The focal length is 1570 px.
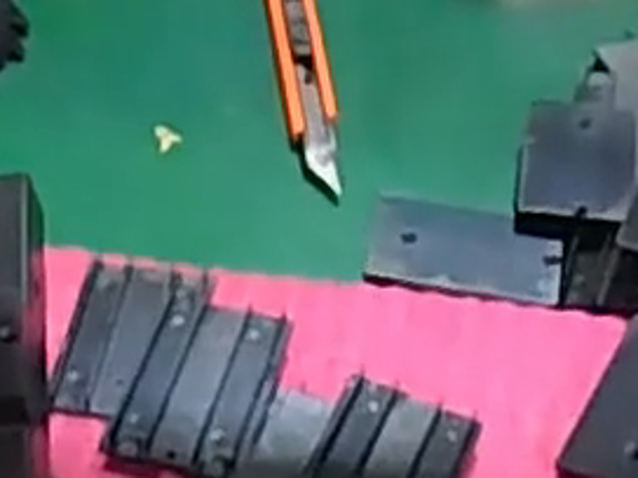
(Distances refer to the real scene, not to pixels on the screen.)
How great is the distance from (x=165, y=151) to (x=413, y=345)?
11.1 cm

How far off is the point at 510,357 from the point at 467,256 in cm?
4.0

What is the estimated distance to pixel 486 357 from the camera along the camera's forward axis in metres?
0.42

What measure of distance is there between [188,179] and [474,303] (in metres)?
0.10

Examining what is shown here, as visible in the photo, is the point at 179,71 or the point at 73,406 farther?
the point at 179,71

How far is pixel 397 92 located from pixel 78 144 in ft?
0.34

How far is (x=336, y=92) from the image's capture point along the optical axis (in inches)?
19.92

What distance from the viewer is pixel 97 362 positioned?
40.4 cm

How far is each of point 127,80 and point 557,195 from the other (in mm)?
146

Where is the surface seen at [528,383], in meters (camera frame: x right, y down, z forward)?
(0.056, 0.038, 0.415)

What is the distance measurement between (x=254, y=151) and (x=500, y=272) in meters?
0.09

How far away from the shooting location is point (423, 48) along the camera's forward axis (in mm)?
530

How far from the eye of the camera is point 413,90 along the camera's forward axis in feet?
1.68

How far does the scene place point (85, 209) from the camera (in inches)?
18.15

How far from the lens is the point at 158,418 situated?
0.38m

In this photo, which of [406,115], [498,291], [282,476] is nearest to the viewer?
[282,476]

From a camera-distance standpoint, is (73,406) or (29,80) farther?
(29,80)

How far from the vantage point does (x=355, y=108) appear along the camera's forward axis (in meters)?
0.50

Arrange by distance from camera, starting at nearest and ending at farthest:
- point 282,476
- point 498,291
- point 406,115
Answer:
point 282,476
point 498,291
point 406,115

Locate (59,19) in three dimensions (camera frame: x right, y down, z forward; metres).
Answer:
(-0.088, -0.074, 0.532)

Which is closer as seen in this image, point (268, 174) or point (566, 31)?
point (268, 174)

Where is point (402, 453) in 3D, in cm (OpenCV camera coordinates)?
(2.0, 5.2, 37.7)

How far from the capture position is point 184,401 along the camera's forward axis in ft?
1.27
